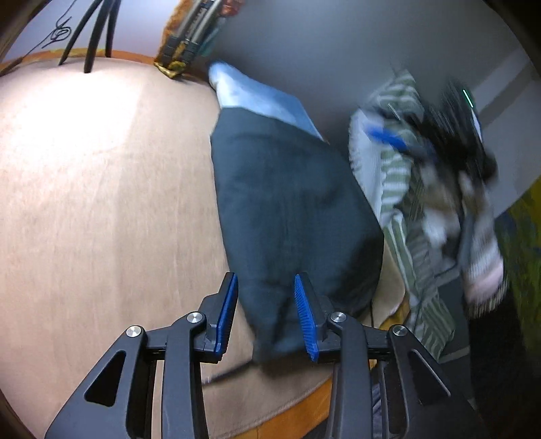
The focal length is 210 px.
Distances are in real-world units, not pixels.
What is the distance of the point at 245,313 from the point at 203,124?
0.220 m

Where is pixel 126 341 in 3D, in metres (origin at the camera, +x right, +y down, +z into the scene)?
(-0.052, 0.042, 0.053)

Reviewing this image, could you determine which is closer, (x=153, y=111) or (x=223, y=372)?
(x=223, y=372)

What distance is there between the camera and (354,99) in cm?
51.6

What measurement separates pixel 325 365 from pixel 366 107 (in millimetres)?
648

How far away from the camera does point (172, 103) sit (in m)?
0.211

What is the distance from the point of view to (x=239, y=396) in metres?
0.101

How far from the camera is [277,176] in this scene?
0.184 metres

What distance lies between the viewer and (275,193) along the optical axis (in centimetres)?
17.4

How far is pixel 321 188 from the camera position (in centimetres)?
21.1

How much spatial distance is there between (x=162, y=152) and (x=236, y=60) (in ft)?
1.102

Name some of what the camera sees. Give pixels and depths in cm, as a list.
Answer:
- blue towel (256, 98): 27.5 cm
- tan blanket (101, 202): 10.9 cm
- dark pants (287, 209): 17.3 cm

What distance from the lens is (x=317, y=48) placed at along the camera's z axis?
348mm

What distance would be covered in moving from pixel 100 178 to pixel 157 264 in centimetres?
8.0

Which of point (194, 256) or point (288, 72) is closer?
point (194, 256)

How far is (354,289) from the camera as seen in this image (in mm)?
193

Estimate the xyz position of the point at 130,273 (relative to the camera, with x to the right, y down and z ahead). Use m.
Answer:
(-0.086, 0.030, 0.105)

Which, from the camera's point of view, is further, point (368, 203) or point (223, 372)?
point (368, 203)
